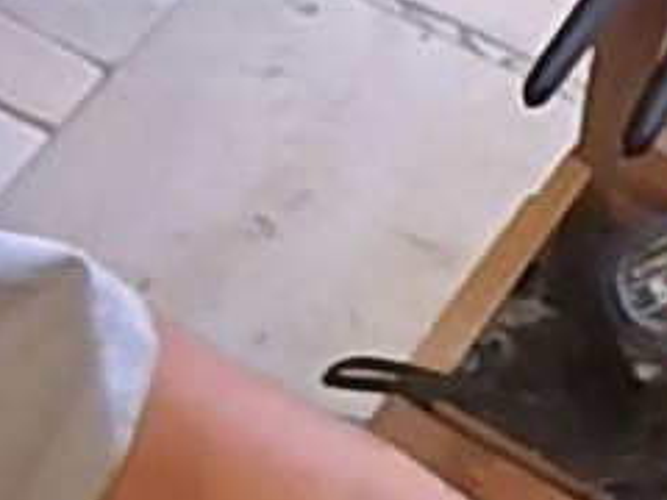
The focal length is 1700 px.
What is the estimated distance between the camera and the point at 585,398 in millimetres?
678

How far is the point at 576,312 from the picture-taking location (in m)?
0.71

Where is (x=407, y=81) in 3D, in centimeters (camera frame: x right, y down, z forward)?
(8.3, -18.8, 190.5)

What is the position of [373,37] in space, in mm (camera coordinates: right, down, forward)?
(46, -242, 1939)

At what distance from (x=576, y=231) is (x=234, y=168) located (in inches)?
45.06

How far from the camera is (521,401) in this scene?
0.67 meters

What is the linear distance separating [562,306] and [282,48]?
127.6 cm

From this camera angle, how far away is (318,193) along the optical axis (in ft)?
5.85

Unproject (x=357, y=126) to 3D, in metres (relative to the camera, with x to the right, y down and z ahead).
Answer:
(0.026, -0.136, 1.876)

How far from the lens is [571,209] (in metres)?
0.72

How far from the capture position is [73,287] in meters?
0.38

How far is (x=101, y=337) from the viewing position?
1.266ft

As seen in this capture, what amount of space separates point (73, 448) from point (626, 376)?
0.34 metres

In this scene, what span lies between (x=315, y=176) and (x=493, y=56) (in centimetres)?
26.4

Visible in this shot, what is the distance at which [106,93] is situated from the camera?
190.4 centimetres

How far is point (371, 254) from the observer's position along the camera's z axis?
172.2cm
